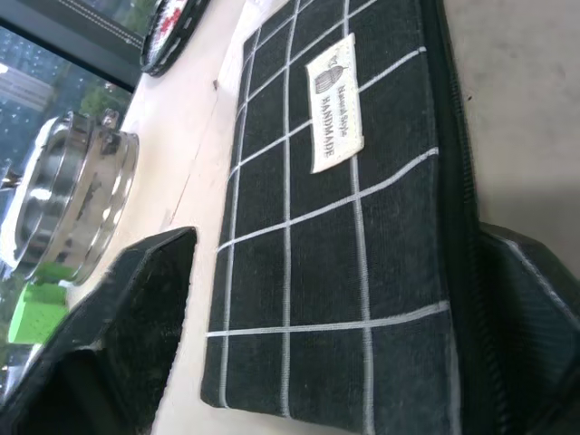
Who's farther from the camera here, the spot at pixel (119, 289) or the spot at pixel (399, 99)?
The spot at pixel (399, 99).
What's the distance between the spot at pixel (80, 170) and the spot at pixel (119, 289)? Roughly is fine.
Roughly 35 cm.
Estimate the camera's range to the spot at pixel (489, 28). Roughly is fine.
Roughly 11 cm.
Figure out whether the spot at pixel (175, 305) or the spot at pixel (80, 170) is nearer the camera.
The spot at pixel (175, 305).
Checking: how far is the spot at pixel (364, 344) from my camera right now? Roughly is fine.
Roughly 9 cm.
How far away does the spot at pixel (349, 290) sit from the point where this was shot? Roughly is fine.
Roughly 10 cm.
